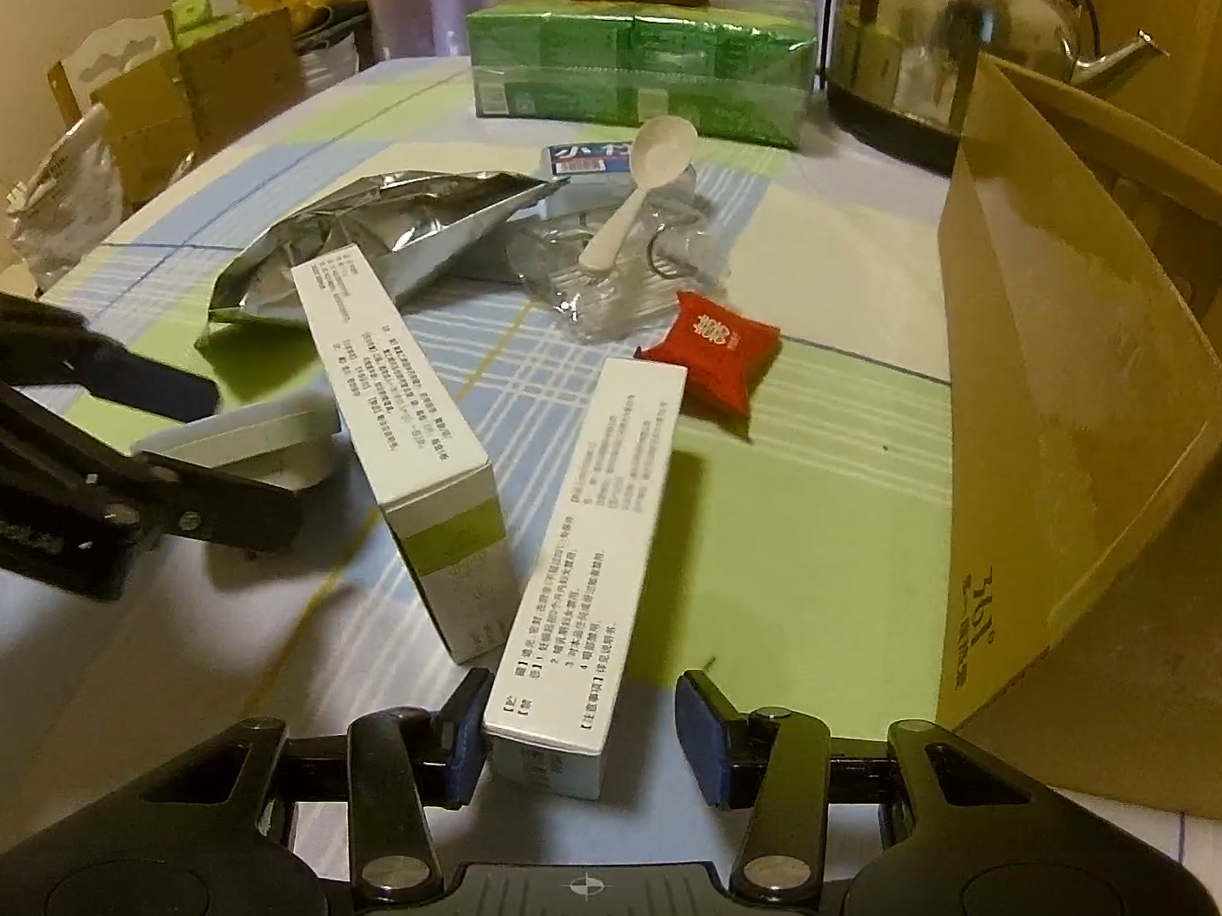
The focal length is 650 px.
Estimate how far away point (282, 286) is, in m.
0.245
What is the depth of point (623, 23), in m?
0.366
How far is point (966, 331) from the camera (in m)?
0.233
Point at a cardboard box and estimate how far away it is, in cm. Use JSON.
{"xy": [424, 463], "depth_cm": 13.1}
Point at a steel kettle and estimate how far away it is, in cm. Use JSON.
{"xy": [908, 93], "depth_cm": 38.3}
